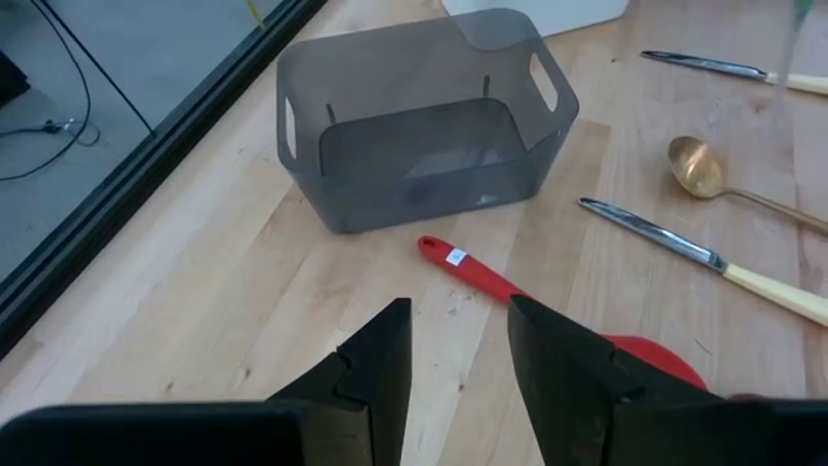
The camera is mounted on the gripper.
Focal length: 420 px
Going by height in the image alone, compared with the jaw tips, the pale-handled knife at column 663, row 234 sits higher.
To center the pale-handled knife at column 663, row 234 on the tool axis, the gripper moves 165 millimetres right and 45 millimetres down.
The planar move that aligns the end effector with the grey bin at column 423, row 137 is 6 millimetres left and 12 millimetres up.
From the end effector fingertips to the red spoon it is 187 millimetres.
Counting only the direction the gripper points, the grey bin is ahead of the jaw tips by 279 millimetres.
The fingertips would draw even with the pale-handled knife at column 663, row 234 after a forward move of 185 millimetres.
